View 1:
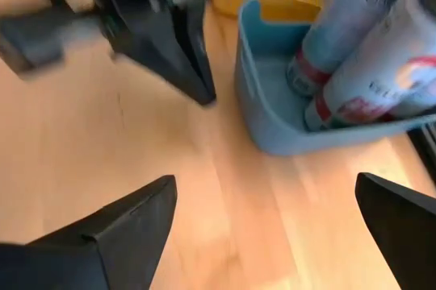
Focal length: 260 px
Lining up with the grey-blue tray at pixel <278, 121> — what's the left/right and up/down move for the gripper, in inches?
0.6 in right, then 0.1 in up

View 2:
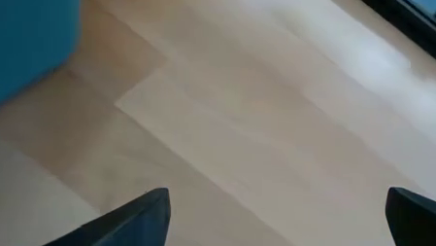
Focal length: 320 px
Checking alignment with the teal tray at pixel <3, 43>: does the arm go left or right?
Left

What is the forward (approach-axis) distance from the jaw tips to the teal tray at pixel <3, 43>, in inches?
1.2 in

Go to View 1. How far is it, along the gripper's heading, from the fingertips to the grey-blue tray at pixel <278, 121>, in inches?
4.0 in

